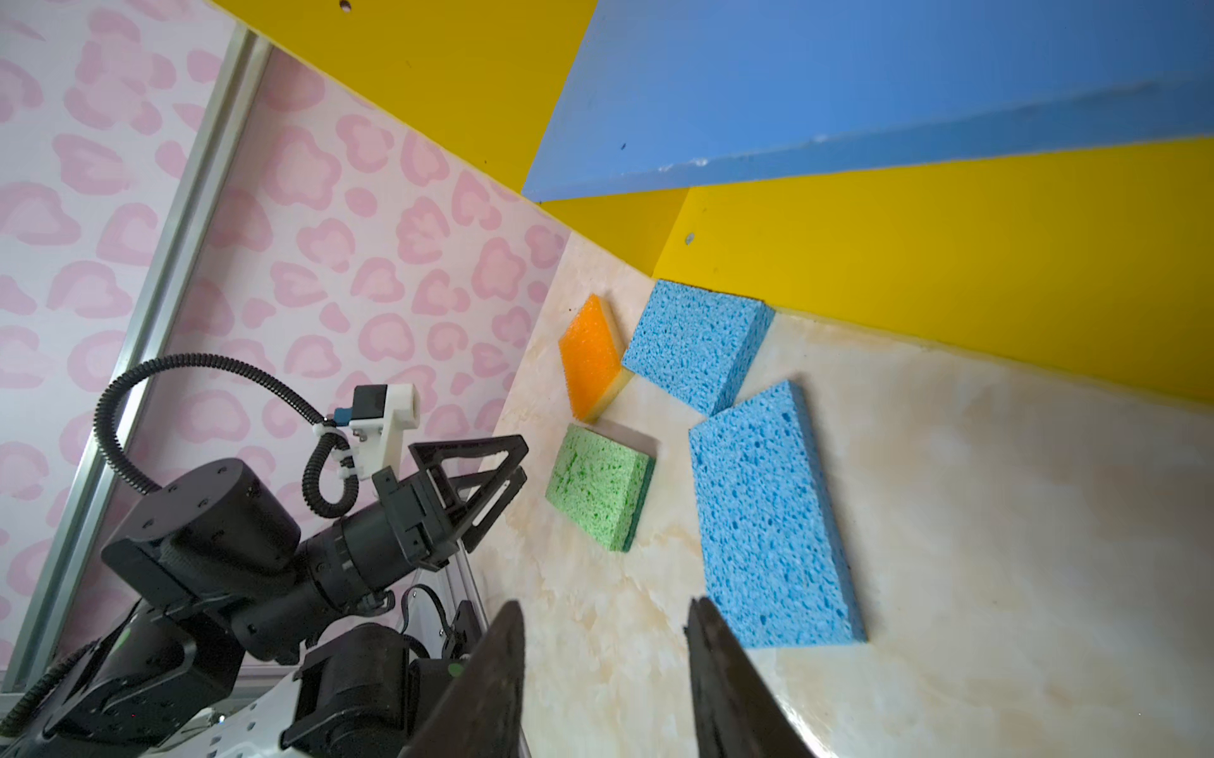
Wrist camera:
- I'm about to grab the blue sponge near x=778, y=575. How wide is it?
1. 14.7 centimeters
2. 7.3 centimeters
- 2.
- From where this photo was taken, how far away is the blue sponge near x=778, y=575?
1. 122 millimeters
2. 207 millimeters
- 2.
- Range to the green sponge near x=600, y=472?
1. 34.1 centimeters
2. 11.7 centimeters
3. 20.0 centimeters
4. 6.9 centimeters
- 1.
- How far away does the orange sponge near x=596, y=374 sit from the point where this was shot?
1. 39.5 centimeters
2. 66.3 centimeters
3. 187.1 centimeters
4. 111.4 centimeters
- 1.
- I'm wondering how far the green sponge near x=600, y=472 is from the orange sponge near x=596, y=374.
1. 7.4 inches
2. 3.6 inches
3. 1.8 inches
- 2.
